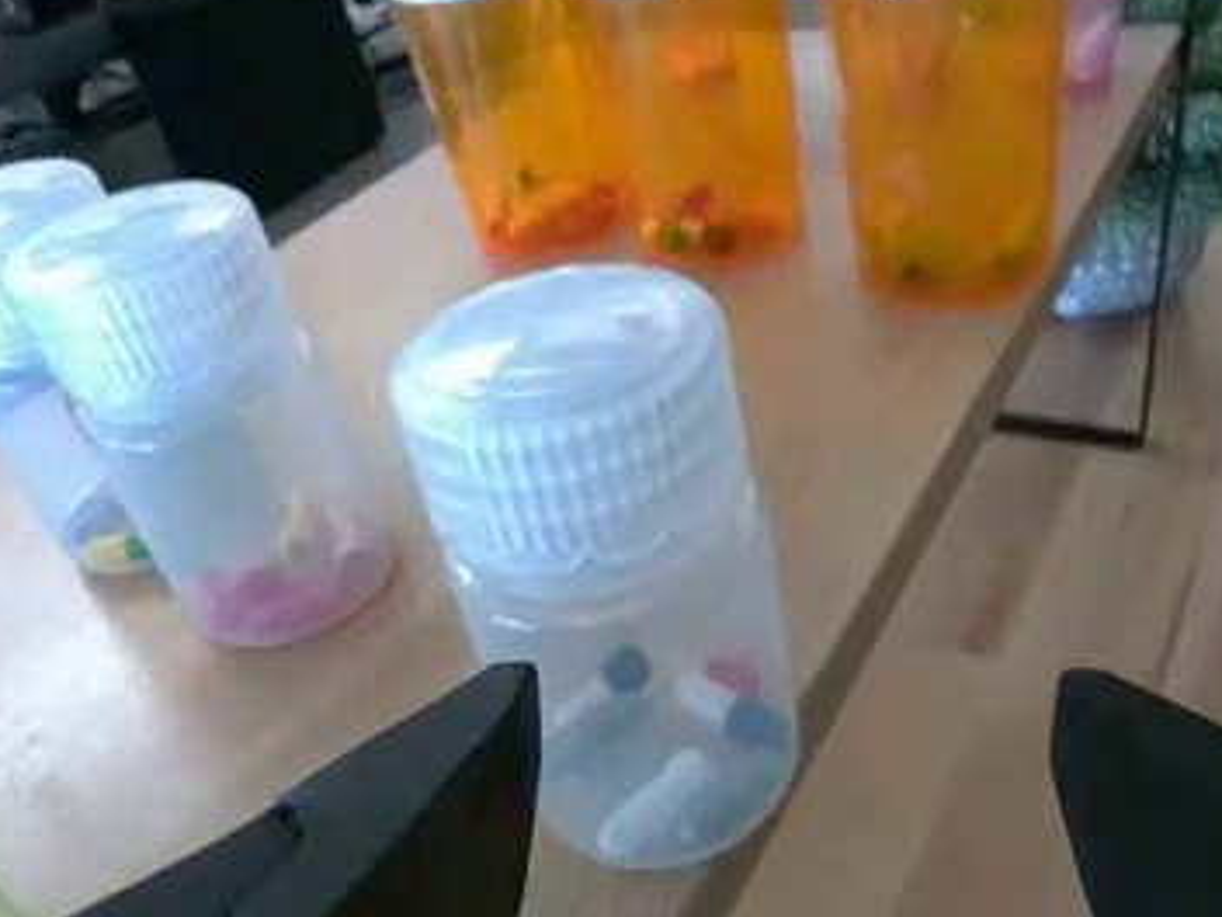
The bottle at (147,279) lies at roughly 14.0 centimeters from the camera.
Measured across, the bottle at (147,279) comes to 3.1 centimeters.
The real-world length of the bottle at (147,279) comes to approximately 6.7 centimeters.
